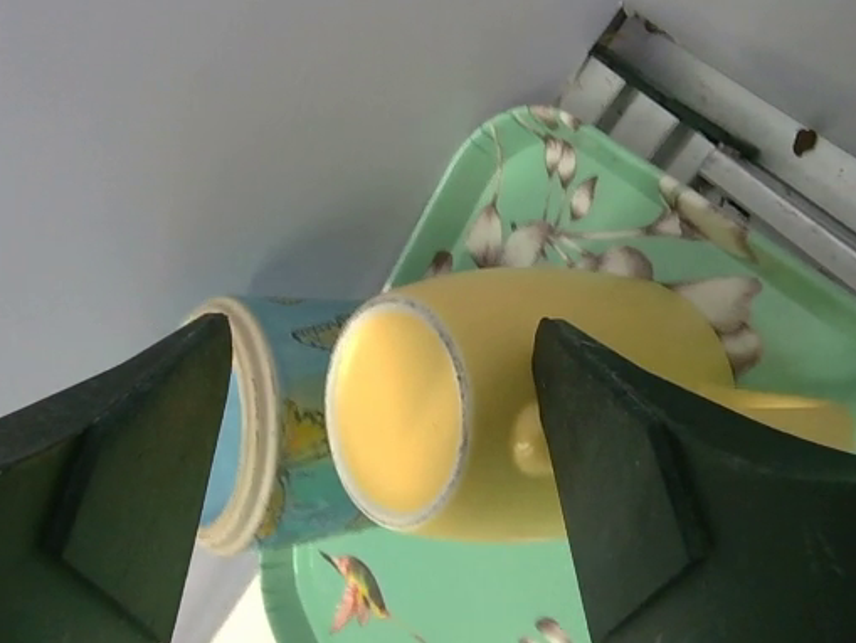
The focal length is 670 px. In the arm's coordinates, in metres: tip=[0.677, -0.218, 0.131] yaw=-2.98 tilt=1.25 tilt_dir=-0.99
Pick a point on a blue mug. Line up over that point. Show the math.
Blue mug: at (301, 430)
Where the gripper would land: (382, 333)
Offset right in the picture: about -0.045 m
Offset up in the picture: about -0.024 m
Picture right, in the arm's axes = (cos(yaw), sin(yaw)) = (cos(-2.98), sin(-2.98)) = (-0.987, -0.161)
Picture up, in the arm's axes = (-sin(yaw), cos(yaw)) = (0.161, -0.987)
Move = offset right * picture right + offset up * picture up = -0.045 * (-0.987, -0.161) + (-0.024) * (0.161, -0.987) = (0.041, 0.031) m
Goal = tip + move = (0.677, -0.218) + (0.041, 0.031) = (0.718, -0.187) m
Distance to move = sqrt(0.041^2 + 0.031^2) = 0.051 m
Lined up before moving (within 0.02 m)? 0.051 >= 0.02, so no
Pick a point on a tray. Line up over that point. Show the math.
Tray: at (441, 589)
Where the gripper would land: (382, 333)
Offset right in the picture: about -0.103 m (as if seen from straight overhead; perspective puts the point's pixel right of the landing spot)
Offset up in the picture: about -0.100 m
Picture right, in the arm's axes = (cos(yaw), sin(yaw)) = (cos(-2.98), sin(-2.98)) = (-0.987, -0.161)
Picture up, in the arm's axes = (-sin(yaw), cos(yaw)) = (0.161, -0.987)
Move = offset right * picture right + offset up * picture up = -0.103 * (-0.987, -0.161) + (-0.100) * (0.161, -0.987) = (0.086, 0.115) m
Goal = tip + move = (0.677, -0.218) + (0.086, 0.115) = (0.763, -0.103) m
Distance to move = sqrt(0.086^2 + 0.115^2) = 0.144 m
Lined up before moving (within 0.02 m)? 0.144 >= 0.02, so no
